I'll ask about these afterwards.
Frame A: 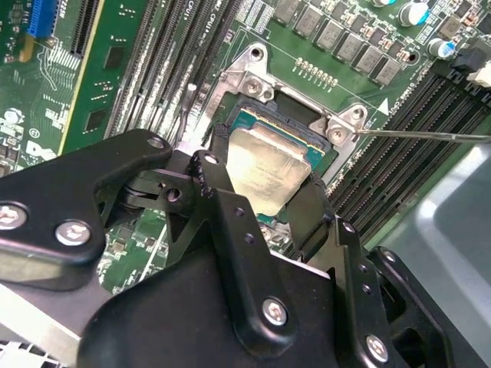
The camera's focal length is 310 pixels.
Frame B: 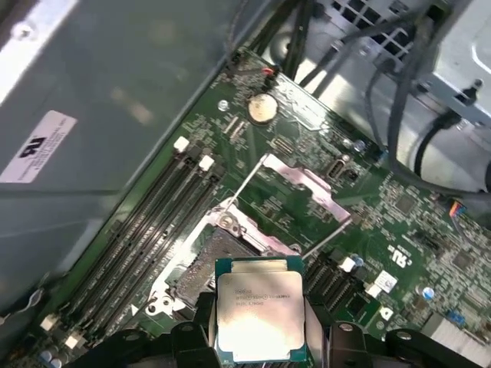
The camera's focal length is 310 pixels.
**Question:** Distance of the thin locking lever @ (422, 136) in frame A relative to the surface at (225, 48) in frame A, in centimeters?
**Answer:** Approximately 8.7 centimeters

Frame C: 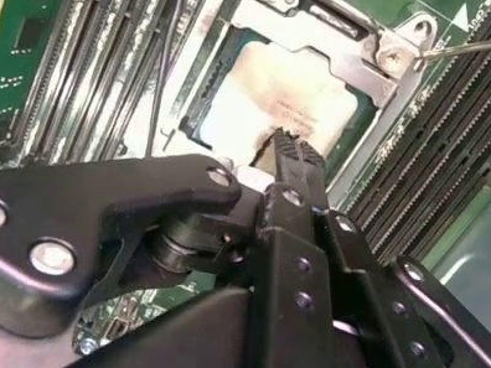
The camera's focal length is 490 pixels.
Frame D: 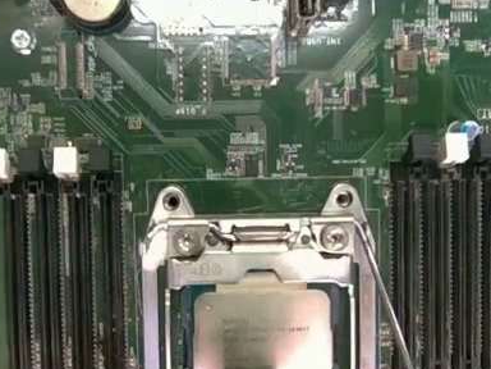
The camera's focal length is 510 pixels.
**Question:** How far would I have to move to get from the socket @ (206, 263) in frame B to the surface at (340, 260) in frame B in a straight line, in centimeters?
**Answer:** Approximately 9.0 centimeters

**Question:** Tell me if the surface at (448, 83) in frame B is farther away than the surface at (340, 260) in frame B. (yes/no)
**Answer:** No

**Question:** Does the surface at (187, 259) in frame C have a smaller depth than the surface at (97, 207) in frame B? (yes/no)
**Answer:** Yes

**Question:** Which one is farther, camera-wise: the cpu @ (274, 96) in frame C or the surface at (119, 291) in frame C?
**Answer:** The cpu @ (274, 96) in frame C

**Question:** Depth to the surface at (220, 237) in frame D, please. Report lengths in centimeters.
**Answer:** Approximately 15.8 centimeters

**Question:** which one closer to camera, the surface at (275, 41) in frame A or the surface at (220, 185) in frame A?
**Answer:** The surface at (220, 185) in frame A

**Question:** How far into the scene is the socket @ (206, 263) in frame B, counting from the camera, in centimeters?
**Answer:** Approximately 21.1 centimeters

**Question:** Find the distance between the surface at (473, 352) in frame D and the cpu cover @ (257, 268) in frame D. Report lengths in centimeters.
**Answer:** Approximately 7.7 centimeters

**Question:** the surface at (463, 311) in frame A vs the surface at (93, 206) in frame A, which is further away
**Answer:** The surface at (463, 311) in frame A

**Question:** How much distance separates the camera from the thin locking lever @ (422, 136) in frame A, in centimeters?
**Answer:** Approximately 11.0 centimeters

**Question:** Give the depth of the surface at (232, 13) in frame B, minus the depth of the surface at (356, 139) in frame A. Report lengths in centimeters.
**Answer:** 2.6 centimeters

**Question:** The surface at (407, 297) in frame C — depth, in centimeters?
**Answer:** Approximately 10.0 centimeters

